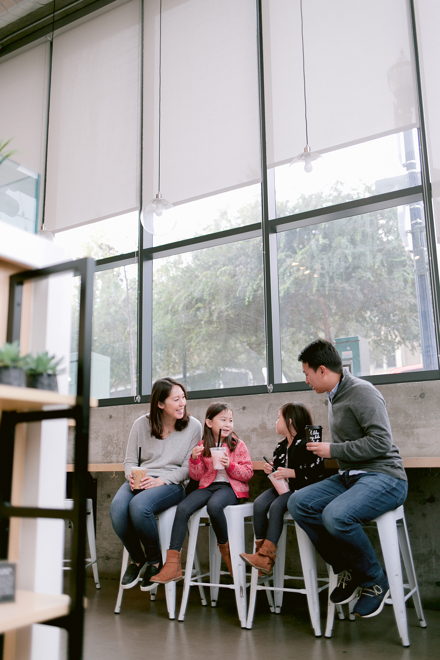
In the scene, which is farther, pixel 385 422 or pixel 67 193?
pixel 67 193

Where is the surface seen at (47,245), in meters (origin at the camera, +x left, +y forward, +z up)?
(0.51, 1.56, 0.25)

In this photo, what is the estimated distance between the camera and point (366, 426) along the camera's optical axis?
2.37 meters

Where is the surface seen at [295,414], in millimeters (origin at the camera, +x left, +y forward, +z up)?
(-405, 2857, -455)

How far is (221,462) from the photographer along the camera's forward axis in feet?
9.11

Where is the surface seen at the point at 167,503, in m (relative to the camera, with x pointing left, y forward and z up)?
(0.27, 2.78, -0.91)

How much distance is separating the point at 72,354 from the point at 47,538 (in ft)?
10.5

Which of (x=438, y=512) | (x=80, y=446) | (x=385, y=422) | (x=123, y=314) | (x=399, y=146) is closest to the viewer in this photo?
(x=80, y=446)

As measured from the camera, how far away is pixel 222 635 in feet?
7.77

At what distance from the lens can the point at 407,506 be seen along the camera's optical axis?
2879mm

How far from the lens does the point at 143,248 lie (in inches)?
166

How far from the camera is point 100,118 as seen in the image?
473cm

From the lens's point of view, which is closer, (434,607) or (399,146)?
(434,607)

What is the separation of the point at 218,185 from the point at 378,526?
260 centimetres

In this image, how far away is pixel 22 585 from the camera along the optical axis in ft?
4.72

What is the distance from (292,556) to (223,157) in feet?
9.04

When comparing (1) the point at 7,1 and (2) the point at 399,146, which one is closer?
(2) the point at 399,146

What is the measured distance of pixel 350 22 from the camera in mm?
3562

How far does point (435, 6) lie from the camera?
3.24 m

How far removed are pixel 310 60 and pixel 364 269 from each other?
1534 millimetres

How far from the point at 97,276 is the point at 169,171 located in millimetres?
1102

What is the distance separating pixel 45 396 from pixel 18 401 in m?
0.06

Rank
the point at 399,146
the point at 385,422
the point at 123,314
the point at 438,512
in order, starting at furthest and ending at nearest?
the point at 123,314, the point at 399,146, the point at 438,512, the point at 385,422
